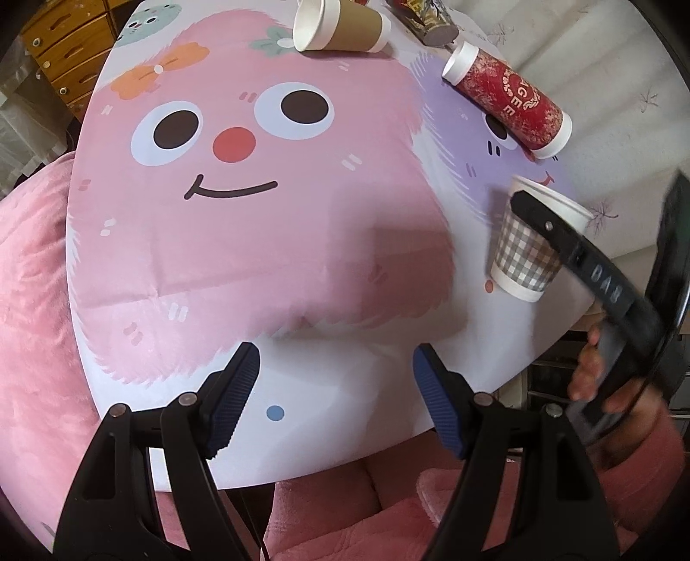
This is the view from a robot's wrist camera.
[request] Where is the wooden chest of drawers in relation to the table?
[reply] Next to the table
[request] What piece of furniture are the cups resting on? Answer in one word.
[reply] Table
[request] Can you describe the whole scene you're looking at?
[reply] I'm looking down at a white surface printed with pink and purple cartoon characters, with several paper cups towards the far side and the right. A hand on the right is holding a black gripping tool by a checked cup, and two dark gripper fingers reach in from the bottom. There is pink plush fabric along the left and bottom, and a pale curtain on the right.
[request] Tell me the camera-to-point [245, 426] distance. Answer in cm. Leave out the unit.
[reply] 16.1
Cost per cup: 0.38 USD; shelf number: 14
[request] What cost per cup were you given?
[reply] 0.38 USD
